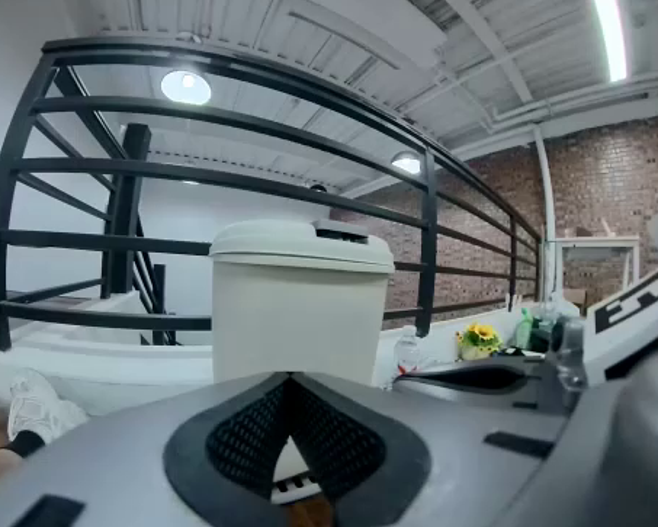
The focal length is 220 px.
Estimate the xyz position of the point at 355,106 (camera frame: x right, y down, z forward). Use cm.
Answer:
(11.0, -54.4, 68.1)

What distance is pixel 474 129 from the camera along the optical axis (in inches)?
121.10

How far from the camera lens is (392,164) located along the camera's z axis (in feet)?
2.553

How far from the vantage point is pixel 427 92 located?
2444 mm

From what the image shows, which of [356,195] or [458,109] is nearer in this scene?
[458,109]

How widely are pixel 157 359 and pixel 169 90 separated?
2416 millimetres

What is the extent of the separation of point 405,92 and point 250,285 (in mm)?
3446

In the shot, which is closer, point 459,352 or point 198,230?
point 459,352

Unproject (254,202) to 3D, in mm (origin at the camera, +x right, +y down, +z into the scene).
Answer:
(-1434, -1220, 4060)

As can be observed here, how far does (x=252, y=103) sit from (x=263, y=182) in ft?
10.605

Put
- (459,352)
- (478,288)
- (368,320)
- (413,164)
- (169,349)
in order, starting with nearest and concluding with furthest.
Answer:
(368,320) < (169,349) < (459,352) < (413,164) < (478,288)

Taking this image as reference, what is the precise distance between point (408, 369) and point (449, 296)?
3374 millimetres

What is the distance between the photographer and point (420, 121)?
302.5cm

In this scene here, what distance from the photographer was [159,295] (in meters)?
2.251

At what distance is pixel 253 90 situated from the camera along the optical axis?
2.482m

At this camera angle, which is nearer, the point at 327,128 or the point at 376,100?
the point at 376,100

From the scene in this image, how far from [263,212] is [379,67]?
3.102 meters

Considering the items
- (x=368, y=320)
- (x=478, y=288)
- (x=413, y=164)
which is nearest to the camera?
(x=368, y=320)

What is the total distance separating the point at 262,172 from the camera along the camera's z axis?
4.799 m

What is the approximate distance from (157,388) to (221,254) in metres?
0.380

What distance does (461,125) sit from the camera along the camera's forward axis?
9.925 ft

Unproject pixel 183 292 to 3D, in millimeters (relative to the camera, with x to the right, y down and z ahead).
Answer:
(-2277, 475, 2970)

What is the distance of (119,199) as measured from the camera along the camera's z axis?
3.147 ft
